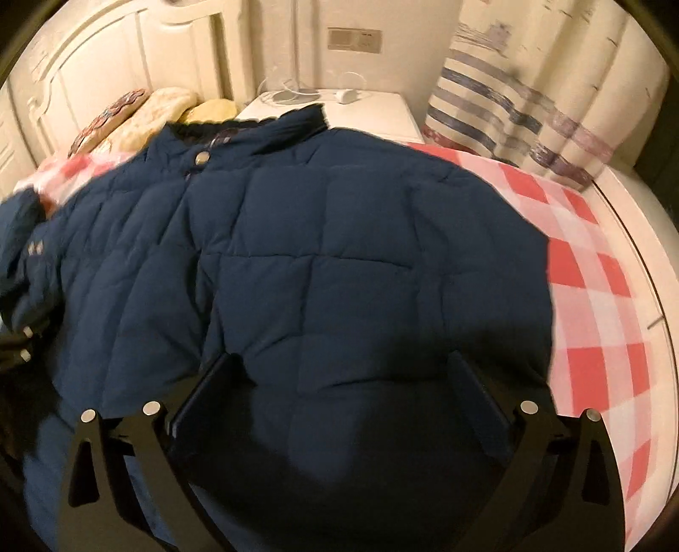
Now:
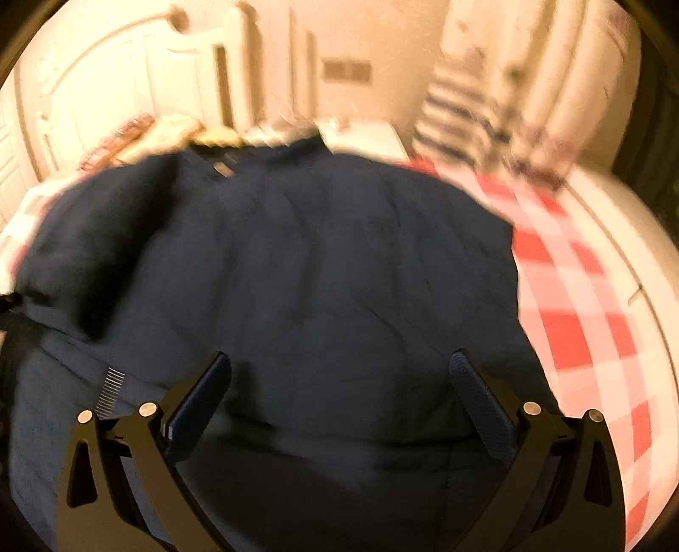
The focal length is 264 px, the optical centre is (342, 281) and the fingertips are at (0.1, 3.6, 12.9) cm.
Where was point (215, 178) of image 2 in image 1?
[197, 171]
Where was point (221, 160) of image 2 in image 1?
[206, 148]
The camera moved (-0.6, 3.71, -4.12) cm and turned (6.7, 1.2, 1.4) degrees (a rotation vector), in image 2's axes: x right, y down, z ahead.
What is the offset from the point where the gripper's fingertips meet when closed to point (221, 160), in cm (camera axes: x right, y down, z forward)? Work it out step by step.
Match in image 1: (206, 148)
Lens distortion: too large to triangulate
Depth: about 23.6 cm
Right of the camera: about -12.7 cm
Down from the camera: about -12.7 cm
From the fingertips = (right, down, depth) - fingertips = (-12.7, -12.7, 23.6) - (0.1, 3.6, 12.9) = (-12.8, -16.3, 10.7) cm
Is that point where the fingertips would close? no
